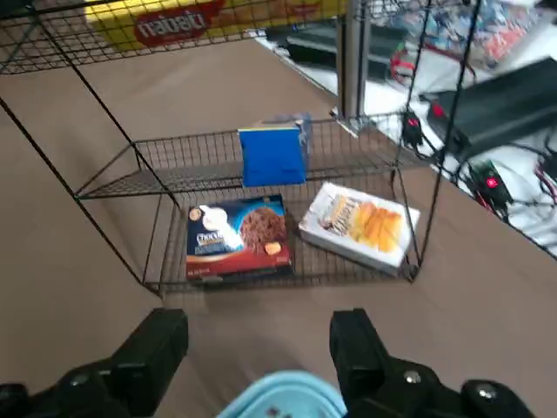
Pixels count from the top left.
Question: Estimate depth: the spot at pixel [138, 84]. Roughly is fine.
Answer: The camera's distance to the spot at pixel [138, 84] comes out to 85 cm.

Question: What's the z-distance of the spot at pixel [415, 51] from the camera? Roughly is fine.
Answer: The estimated depth of the spot at pixel [415, 51] from the camera is 76 cm.

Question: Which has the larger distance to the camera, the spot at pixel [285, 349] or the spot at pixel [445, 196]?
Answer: When the spot at pixel [285, 349] and the spot at pixel [445, 196] are compared by camera distance, the farther is the spot at pixel [445, 196].

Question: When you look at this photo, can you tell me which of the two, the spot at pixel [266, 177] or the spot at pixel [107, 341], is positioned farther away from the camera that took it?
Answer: Of the spot at pixel [266, 177] and the spot at pixel [107, 341], the one farther from the camera is the spot at pixel [107, 341].

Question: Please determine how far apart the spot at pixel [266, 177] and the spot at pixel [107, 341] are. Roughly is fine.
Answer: The spot at pixel [266, 177] and the spot at pixel [107, 341] are 40 cm apart.

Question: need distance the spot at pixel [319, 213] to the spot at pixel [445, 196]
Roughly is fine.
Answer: From the spot at pixel [319, 213] to the spot at pixel [445, 196] it is 22 cm.

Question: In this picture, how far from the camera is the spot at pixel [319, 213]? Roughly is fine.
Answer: In camera coordinates, the spot at pixel [319, 213] has a depth of 53 cm.

